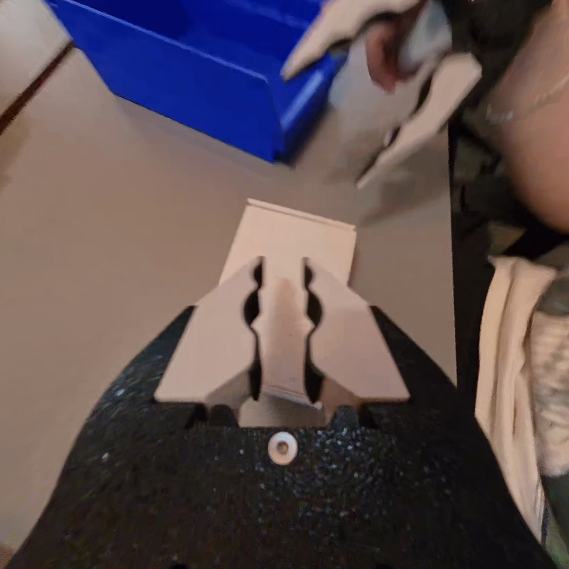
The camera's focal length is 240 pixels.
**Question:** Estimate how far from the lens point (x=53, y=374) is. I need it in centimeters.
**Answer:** 21.5 centimeters.

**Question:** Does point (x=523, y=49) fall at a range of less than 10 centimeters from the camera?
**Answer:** No.

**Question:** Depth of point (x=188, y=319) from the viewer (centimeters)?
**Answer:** 8.9 centimeters.

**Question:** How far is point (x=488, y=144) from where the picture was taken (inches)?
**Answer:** 47.3 inches.

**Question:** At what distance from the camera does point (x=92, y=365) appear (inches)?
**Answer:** 8.6 inches.

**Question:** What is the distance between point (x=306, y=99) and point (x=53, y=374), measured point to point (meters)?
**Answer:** 0.381 meters.

